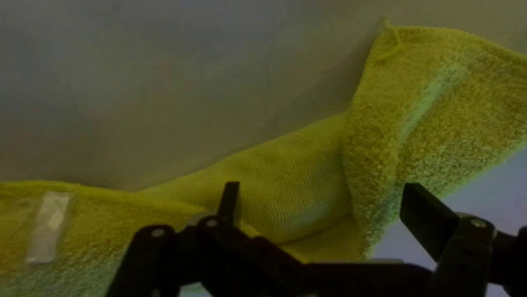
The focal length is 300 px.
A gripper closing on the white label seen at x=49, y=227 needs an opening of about 0.014 m.
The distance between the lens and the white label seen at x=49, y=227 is 0.159 m.
